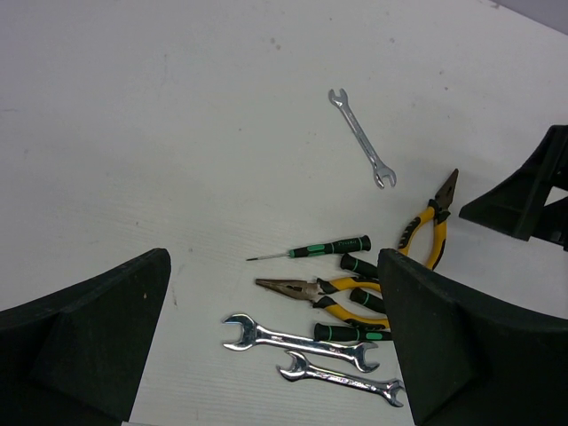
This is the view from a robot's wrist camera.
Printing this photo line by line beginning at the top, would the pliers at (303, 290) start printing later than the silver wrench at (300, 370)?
No.
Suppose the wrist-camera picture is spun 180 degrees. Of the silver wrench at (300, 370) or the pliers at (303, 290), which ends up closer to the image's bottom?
The pliers.
